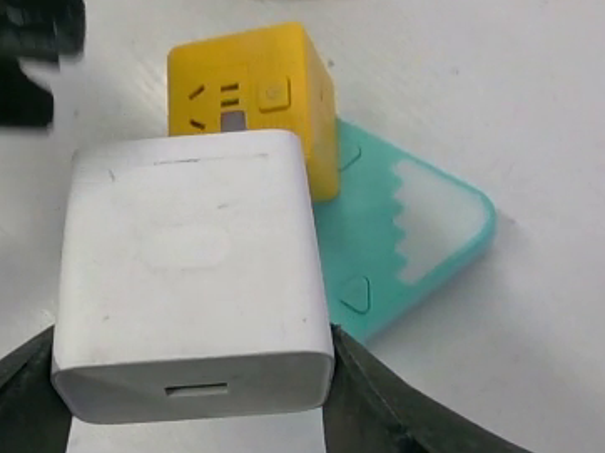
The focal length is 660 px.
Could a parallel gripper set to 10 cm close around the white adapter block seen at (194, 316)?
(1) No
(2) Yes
(2) Yes
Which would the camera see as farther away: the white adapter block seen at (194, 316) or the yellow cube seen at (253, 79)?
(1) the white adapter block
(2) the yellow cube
(2) the yellow cube
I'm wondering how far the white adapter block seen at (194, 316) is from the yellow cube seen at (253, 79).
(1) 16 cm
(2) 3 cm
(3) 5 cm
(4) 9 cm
(1) 16 cm
